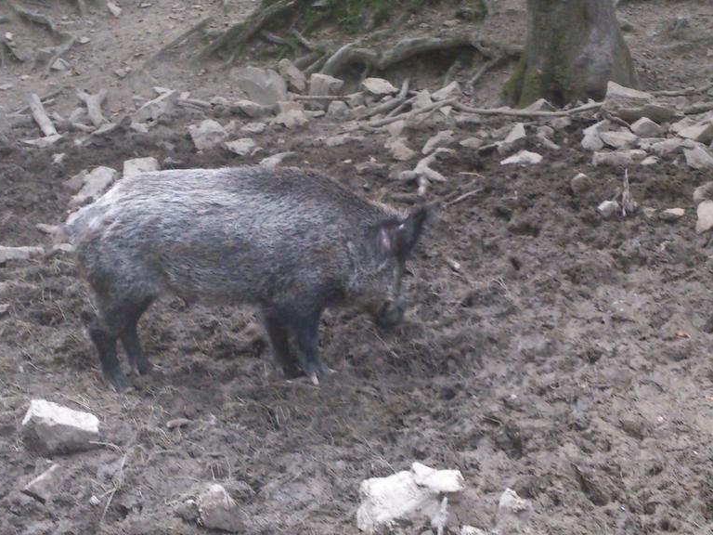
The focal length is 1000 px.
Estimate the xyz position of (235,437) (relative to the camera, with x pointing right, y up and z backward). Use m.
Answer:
(-0.53, -0.74, -4.34)

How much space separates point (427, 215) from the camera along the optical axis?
16.6 ft

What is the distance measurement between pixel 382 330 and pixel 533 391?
1.02m

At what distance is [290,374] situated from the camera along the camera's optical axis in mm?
4972

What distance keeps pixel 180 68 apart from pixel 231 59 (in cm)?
55

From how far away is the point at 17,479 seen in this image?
13.2 ft

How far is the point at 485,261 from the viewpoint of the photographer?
5.79 metres

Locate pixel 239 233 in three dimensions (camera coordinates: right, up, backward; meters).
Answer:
(-0.57, 0.16, -4.84)

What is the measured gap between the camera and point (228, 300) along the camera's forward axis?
16.3 feet

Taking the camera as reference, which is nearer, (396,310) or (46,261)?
(396,310)

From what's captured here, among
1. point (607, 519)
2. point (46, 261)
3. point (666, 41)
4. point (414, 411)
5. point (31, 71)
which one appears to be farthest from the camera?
point (31, 71)

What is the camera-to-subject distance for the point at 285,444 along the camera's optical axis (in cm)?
431

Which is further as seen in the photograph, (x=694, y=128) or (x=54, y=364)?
(x=694, y=128)

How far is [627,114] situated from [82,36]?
6894 mm

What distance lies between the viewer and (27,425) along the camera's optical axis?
412cm

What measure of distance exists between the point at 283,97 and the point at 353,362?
175 inches

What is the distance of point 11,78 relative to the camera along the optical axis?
10.8 m

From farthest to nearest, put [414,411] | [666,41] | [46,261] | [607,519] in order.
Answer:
[666,41], [46,261], [414,411], [607,519]

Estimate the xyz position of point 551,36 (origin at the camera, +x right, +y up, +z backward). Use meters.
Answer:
(1.51, 1.79, -7.73)

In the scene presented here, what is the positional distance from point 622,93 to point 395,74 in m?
2.48

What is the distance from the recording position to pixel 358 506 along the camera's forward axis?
3852 millimetres

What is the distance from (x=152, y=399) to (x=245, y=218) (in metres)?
0.98
